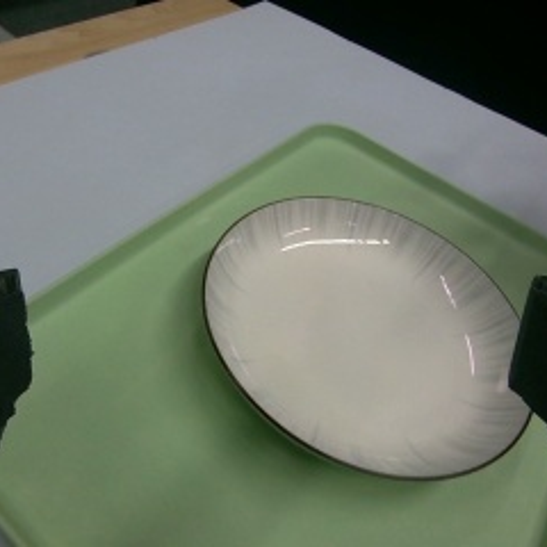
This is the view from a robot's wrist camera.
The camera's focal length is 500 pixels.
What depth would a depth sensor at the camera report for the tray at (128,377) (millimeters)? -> ~250 mm.
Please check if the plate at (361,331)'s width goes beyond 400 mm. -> No.
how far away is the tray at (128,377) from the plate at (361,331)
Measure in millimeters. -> ~136 mm.
